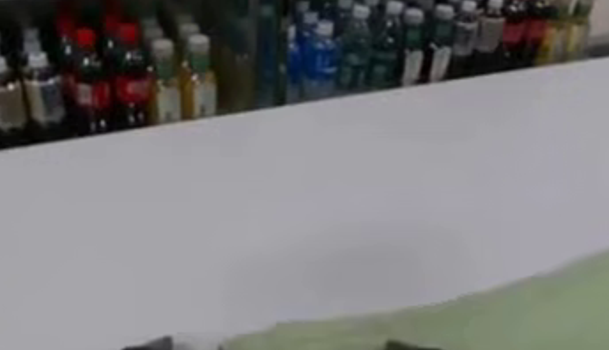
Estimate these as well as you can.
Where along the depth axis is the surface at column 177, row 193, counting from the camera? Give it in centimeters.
The depth is 30.9 centimeters.

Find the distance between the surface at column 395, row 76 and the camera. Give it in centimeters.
135.6 centimeters, roughly.

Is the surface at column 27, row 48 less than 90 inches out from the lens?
yep

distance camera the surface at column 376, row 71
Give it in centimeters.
It's roughly 131.5 centimeters from the lens.

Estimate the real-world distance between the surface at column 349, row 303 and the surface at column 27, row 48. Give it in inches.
~37.0 inches

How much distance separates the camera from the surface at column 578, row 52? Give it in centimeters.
The camera is 155.3 centimeters from the surface at column 578, row 52.

